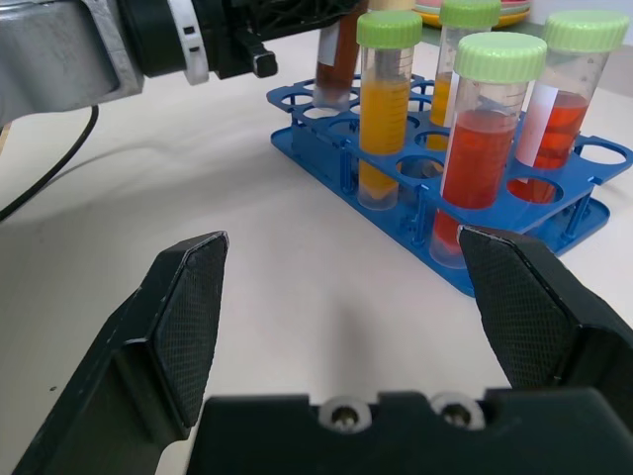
Question: please estimate depth for the point at (244,383)
[cm]
Answer: The distance between the camera and the point at (244,383) comes out to 16.6cm.

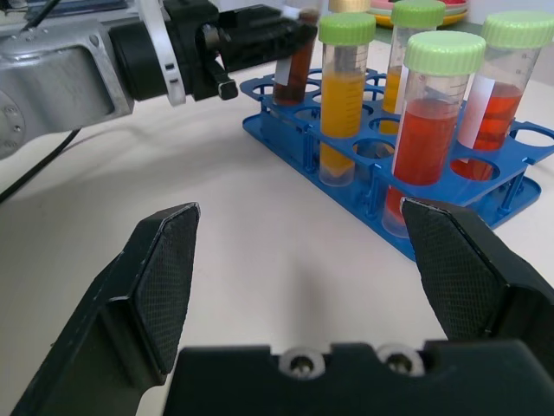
Question: please estimate depth for the point at (326,242)
[cm]
Answer: The distance between the camera and the point at (326,242) comes out to 21.5cm.

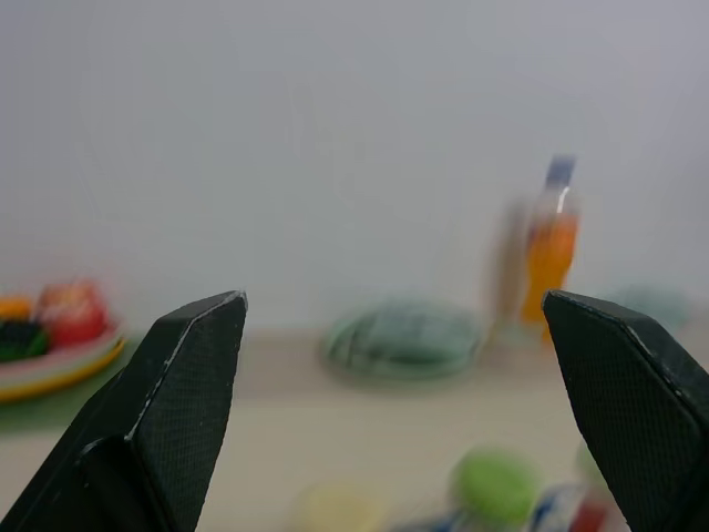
Question: please estimate depth for the point at (521,224)
[cm]
Answer: The distance between the camera and the point at (521,224) comes out to 64.7cm.

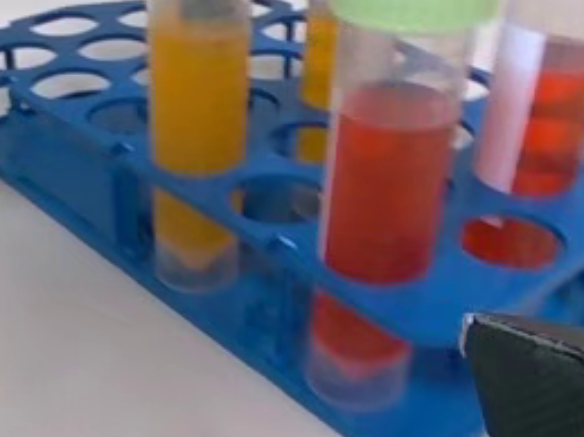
Question: please estimate depth for the point at (434,41)
[cm]
Answer: The distance between the camera and the point at (434,41) comes out to 18.5cm.

